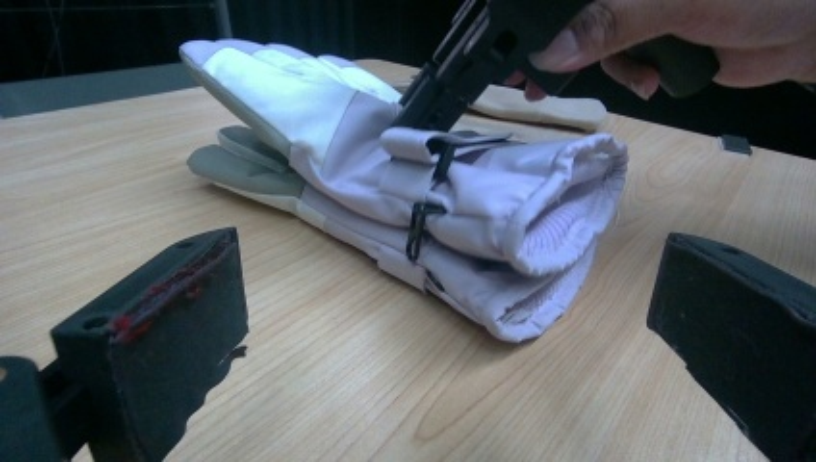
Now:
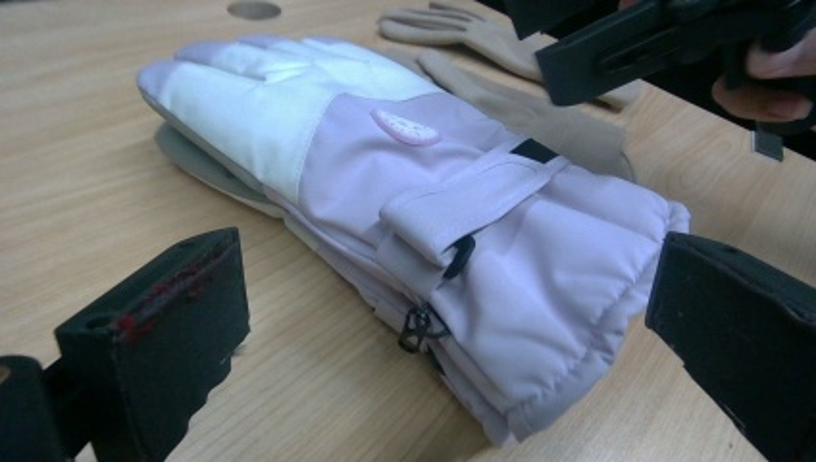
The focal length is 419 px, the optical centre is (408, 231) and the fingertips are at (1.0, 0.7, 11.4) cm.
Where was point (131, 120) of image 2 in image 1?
[161, 172]
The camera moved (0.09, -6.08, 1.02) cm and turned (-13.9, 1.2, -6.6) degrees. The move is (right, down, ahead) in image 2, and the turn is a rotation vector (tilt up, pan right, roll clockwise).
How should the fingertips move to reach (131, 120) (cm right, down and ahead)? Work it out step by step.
Same point in image 1: (161, 172)
Lens distortion: small
Corrected for the turn = (161, 172) rotated by (13.9, -1.2, 6.6) degrees = (145, 29)
Parallax in y = 29 - 120 = -91 px
Pixels from centre = 29 - 231 = -202 px
Depth = (focal length * move down - pixels from centre * move ahead) / parallax = (419 * (-6.08) - (-202) * 1.02) / (-91) = (-2547.52 - (-206.04)) / (-91) = -2341.48 / (-91) = 25.7 cm
Right of the camera = (x - centre x) * depth / focal length = (131 - 408) * 25.7 / 419 = -17.0 cm
Down from the camera = (y - centre y) * depth / focal length = (120 - 231) * 25.7 / 419 = -6.8 cm
From the fingertips = (right, down, depth) - fingertips = (-17.0, -6.8, 25.7) - (1.0, 0.7, 11.4) = (-18.0, -7.5, 14.3) cm
Between the fingers? no
